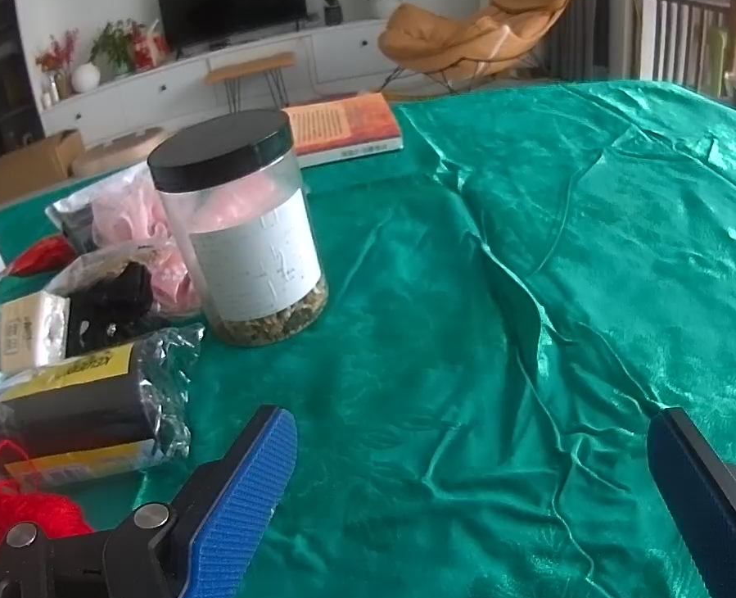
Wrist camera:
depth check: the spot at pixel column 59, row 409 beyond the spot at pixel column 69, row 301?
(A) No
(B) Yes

A

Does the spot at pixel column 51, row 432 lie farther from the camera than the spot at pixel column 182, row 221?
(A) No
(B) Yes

A

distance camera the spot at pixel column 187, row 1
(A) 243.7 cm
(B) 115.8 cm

A

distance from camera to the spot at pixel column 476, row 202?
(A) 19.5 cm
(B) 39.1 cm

B

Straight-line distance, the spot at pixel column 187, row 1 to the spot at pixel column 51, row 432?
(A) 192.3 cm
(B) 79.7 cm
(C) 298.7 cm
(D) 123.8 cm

C

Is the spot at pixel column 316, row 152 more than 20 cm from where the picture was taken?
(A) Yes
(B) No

A

